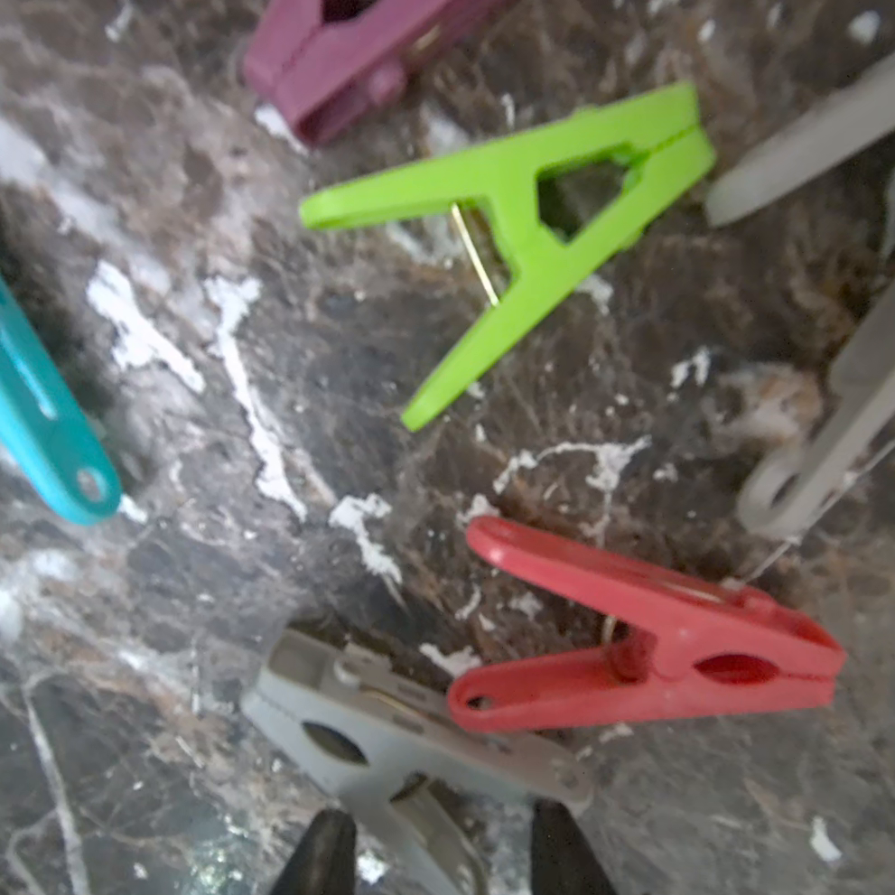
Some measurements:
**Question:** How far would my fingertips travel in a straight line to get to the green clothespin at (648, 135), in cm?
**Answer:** 9.6 cm from the fingertips.

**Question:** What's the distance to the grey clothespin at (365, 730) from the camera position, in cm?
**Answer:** Approximately 9.0 cm.

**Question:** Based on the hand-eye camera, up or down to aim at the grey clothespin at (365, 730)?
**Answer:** Shift up, then it points at the grey clothespin at (365, 730).

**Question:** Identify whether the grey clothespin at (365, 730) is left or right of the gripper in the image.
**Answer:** That's left.

